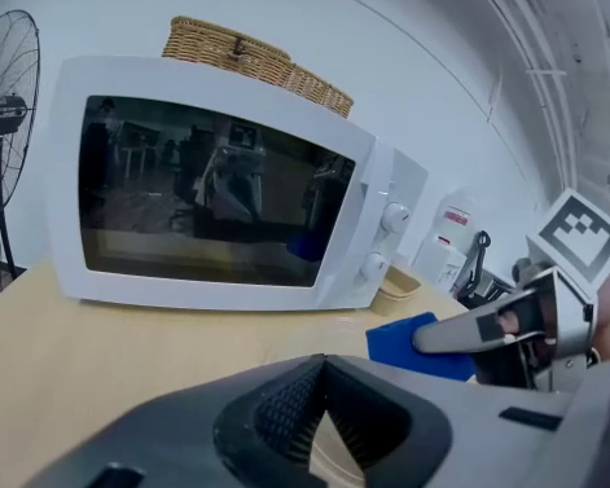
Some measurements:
At what distance from the camera does the surface at (459,232) appear? Report lengths in centimeters. -> 127.8
For the log: distance between the surface at (163,127) and the surface at (312,117)? Report lengths in centimeters. -> 13.2
Are the camera and the surface at (491,223) separated by more than 300 cm? True or false? -> false
which of the surface at (163,127) and the surface at (439,154) does the camera see from farther away -> surface at (439,154)
What's the z-distance of the surface at (238,168) from the camera? Report lengths in centimeters. -> 17.5
Judging from the image, how far is the surface at (238,168) from the surface at (491,223)? Report lengths in centimeters. -> 275.7
How much distance lies between the surface at (439,154) and the surface at (178,326), point to point? Report lengths in centimeters. -> 176.8
What's the z-distance of the surface at (312,117) from the camera? Report lengths in centimeters. -> 17.1
